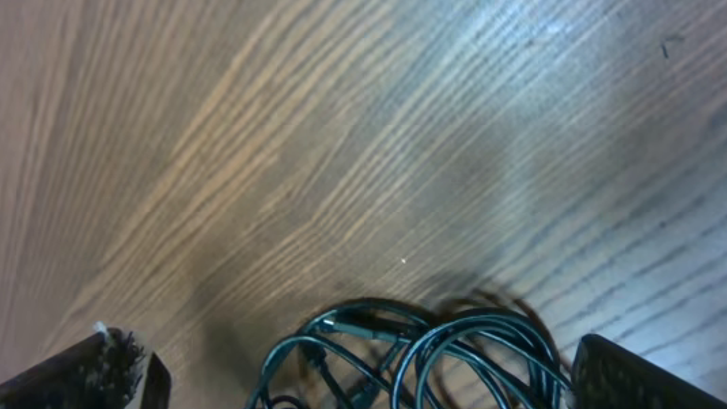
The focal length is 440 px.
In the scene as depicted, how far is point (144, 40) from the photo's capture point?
0.260 m

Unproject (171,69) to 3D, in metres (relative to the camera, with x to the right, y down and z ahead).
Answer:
(-0.114, -0.080, 0.258)

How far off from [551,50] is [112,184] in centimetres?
29.4

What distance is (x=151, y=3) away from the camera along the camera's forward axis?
25.0 centimetres

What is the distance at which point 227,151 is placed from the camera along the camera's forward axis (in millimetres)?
258

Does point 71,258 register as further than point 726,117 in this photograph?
Yes

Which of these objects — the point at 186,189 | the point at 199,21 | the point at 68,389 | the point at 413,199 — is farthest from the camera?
the point at 186,189

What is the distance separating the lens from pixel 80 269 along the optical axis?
14.22 inches

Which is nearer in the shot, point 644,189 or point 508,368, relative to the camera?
point 644,189

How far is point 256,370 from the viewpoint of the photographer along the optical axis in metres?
0.304

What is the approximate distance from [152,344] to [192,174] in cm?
16.0

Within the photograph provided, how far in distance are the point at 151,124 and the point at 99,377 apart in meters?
0.234

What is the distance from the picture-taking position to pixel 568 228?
19.1 cm

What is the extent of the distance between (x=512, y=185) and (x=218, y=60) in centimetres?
17.0

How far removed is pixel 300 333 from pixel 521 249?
0.468ft

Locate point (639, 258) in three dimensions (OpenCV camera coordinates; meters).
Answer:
(0.114, 0.022, 0.182)

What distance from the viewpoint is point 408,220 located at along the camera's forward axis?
0.222 m

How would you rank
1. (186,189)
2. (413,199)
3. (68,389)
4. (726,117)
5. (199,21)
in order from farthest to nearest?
(186,189) > (199,21) > (413,199) > (726,117) > (68,389)

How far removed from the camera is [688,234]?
17.2 cm

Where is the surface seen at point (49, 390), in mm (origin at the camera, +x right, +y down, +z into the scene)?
(-48, 29, 68)

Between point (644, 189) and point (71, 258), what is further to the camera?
point (71, 258)

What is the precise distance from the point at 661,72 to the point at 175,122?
25.0cm

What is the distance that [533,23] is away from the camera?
0.173 metres
